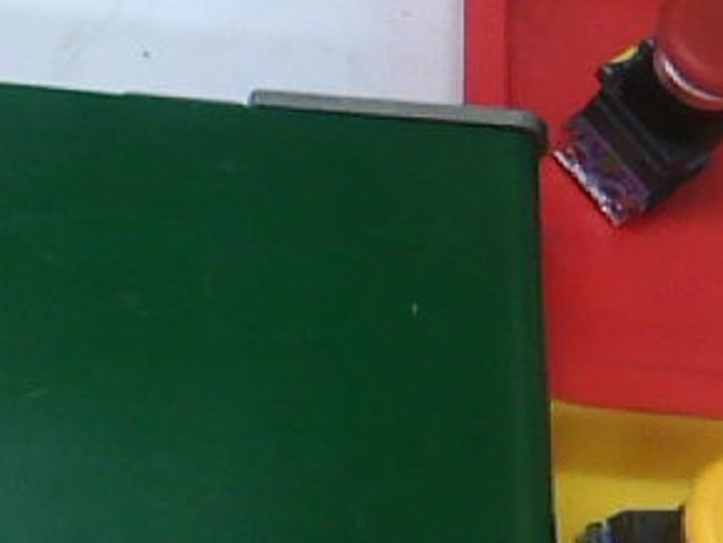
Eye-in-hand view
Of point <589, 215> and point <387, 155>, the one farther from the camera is point <589, 215>.
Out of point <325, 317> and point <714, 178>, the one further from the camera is point <714, 178>.
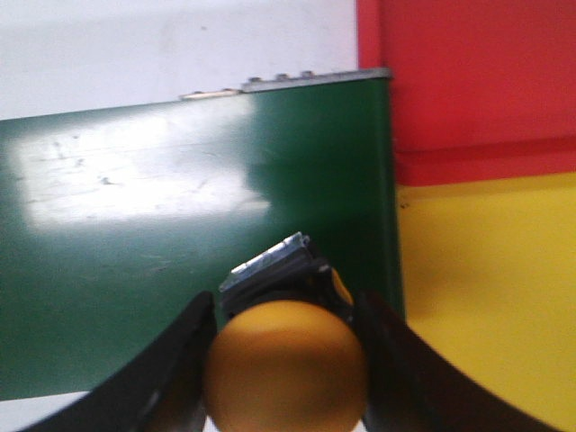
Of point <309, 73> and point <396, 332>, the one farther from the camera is point <309, 73>.
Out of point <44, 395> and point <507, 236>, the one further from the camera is point <507, 236>.
